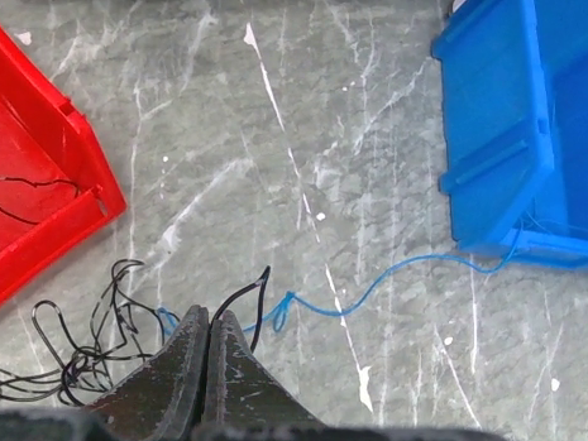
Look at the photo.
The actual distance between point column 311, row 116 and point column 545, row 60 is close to 10.6 in.
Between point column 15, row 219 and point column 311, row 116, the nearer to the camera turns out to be point column 15, row 219.
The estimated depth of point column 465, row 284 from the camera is 18.4 in.
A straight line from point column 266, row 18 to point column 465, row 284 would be 11.1 in long.
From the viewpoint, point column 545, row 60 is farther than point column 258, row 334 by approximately 7.5 in.
